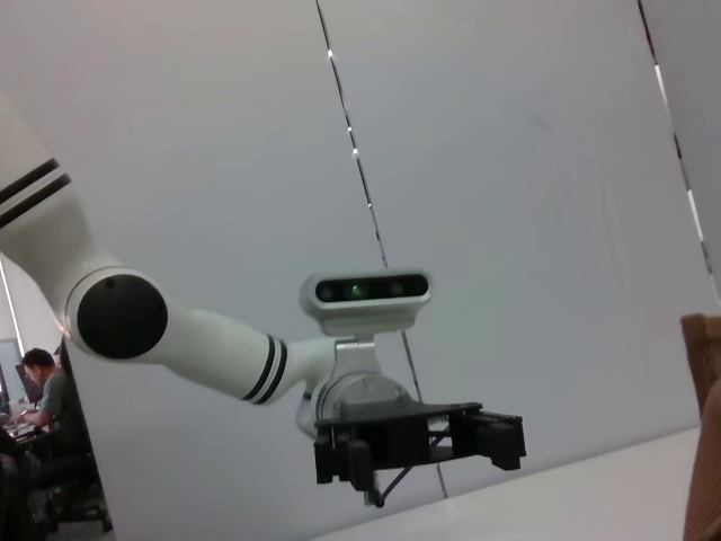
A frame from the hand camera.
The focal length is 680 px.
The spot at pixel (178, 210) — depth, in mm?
It's 811 mm away.
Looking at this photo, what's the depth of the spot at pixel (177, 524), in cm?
Estimated at 80.9 cm.
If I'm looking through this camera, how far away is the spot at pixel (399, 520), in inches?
Around 32.1 in.
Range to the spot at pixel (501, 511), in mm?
It's about 762 mm away.
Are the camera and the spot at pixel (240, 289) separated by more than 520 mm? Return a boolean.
True
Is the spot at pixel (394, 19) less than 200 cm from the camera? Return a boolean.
True
